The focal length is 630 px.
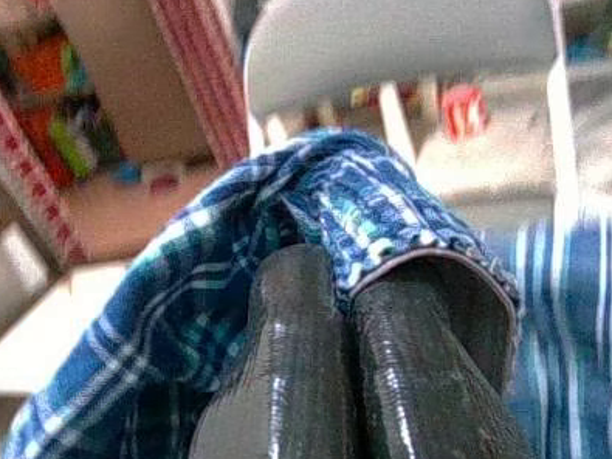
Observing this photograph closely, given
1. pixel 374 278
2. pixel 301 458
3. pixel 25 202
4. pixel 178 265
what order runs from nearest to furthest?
pixel 301 458
pixel 374 278
pixel 178 265
pixel 25 202

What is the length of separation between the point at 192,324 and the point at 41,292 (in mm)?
1073

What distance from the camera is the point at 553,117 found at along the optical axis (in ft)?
2.431

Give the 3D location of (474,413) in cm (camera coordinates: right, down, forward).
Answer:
(1.6, 1.8, 6.1)

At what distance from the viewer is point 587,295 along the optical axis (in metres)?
0.152

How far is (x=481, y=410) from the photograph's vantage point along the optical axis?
0.062m

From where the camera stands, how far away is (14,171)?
122.9 centimetres

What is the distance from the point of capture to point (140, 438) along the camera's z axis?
0.343 feet

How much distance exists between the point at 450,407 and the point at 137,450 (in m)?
0.064

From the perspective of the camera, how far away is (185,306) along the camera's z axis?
0.350 ft

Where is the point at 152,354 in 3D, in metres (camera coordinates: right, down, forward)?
(-0.026, 0.021, 0.105)

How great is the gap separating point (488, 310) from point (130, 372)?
0.191ft

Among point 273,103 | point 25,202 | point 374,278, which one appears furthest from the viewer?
point 25,202

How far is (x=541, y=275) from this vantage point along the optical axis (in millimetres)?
157

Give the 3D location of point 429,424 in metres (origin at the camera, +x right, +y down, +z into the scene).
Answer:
(0.012, 0.018, 0.060)

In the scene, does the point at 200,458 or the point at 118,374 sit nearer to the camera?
the point at 200,458

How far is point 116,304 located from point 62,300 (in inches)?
39.05

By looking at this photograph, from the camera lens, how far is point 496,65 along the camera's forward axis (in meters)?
0.767

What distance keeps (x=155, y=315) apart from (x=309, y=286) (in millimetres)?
37

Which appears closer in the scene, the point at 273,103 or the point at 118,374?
the point at 118,374

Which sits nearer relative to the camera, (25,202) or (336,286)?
(336,286)

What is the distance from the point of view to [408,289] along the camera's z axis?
7.7cm
